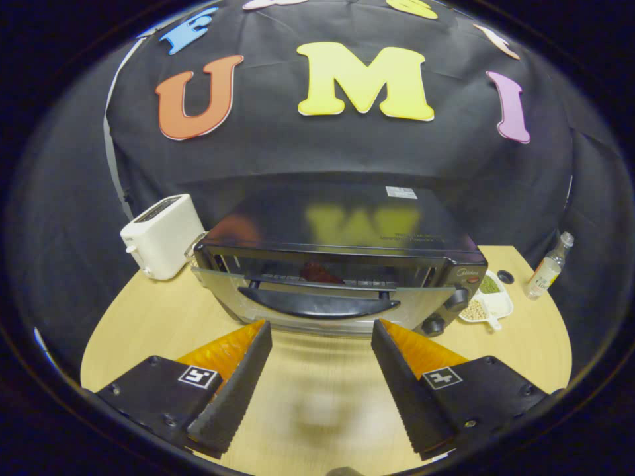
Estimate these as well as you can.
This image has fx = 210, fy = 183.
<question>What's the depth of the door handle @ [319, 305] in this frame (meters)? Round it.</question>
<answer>around 0.18 m</answer>
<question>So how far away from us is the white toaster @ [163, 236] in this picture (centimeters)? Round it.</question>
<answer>around 40 cm</answer>
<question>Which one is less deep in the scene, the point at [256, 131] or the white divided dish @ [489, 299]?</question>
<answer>the white divided dish @ [489, 299]</answer>
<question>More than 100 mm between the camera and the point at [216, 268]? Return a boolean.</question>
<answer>true</answer>
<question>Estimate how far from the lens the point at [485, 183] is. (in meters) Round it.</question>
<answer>around 0.48 m</answer>
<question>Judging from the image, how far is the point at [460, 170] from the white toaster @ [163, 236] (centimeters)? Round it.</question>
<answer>around 80 cm</answer>
